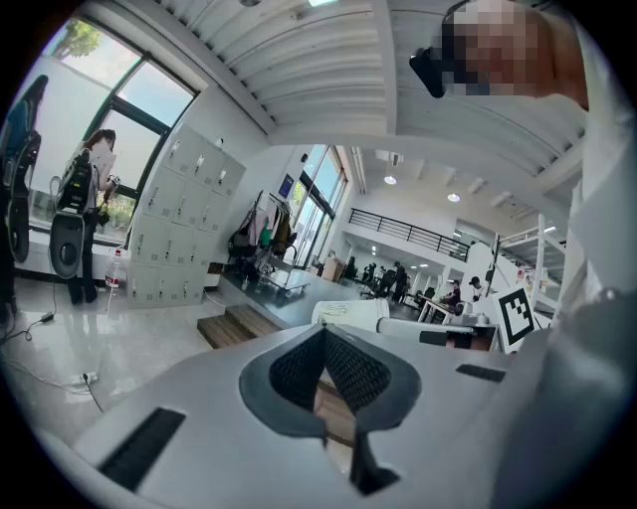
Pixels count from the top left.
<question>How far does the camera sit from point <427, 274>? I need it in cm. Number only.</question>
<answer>692.3</answer>
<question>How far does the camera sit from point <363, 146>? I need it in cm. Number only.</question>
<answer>166.1</answer>
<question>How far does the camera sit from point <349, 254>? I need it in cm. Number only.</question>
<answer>783.8</answer>
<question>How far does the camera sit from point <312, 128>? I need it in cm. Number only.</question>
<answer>178.7</answer>
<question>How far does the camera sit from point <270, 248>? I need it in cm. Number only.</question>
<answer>257.6</answer>
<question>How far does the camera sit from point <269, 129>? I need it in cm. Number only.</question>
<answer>203.7</answer>
